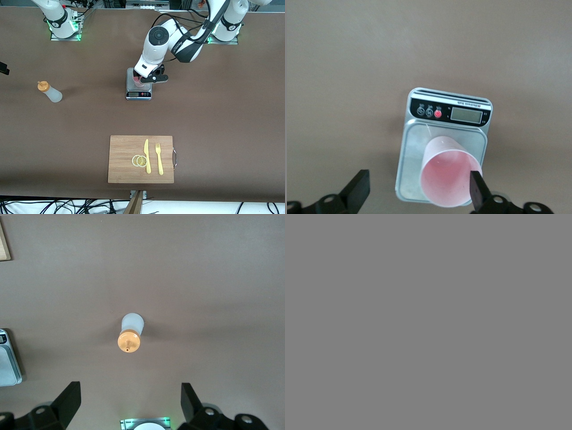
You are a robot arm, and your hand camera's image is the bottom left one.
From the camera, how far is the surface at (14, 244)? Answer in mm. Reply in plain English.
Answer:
The surface at (14, 244) has a depth from the camera of 490 millimetres.
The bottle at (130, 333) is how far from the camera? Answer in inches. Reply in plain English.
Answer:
The bottle at (130, 333) appears at a camera distance of 15.7 inches.
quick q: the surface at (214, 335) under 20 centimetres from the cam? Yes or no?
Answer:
No.
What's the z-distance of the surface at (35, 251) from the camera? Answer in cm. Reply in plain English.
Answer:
Looking through the camera, the surface at (35, 251) is about 49.5 centimetres away.
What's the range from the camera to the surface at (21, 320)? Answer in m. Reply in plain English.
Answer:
From where the picture was taken, the surface at (21, 320) is about 0.556 metres away.
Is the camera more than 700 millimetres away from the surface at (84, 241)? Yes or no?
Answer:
No.
